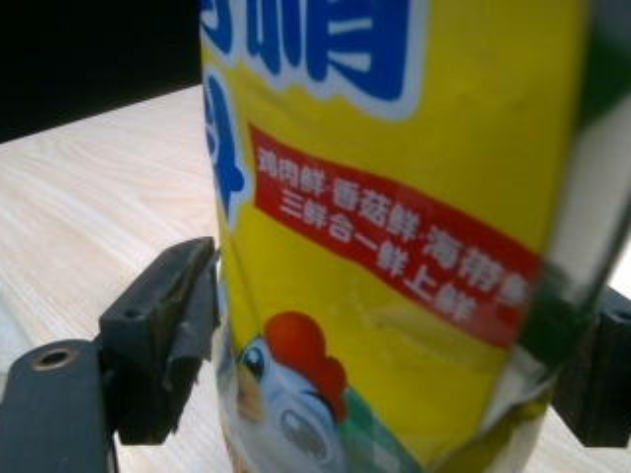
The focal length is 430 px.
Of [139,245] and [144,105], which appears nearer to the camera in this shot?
[139,245]

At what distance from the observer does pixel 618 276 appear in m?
0.21

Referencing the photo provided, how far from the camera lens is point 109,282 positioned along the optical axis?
23.8 cm

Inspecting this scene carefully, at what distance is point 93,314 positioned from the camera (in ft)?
0.71

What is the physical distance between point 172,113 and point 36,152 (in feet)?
0.50

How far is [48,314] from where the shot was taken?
0.719 ft

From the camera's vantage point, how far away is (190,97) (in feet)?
1.87

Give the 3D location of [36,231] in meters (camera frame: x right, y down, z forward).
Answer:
(-0.193, -0.003, 0.294)

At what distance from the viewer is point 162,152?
15.88 inches

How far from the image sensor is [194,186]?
1.106 feet

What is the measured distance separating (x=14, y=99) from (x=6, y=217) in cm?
37.1

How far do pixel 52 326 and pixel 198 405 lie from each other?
0.10 m

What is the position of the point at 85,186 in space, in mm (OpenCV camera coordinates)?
(-190, -42, 352)

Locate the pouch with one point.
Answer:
[391, 198]

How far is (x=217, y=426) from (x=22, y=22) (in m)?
0.64

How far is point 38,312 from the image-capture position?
0.724ft
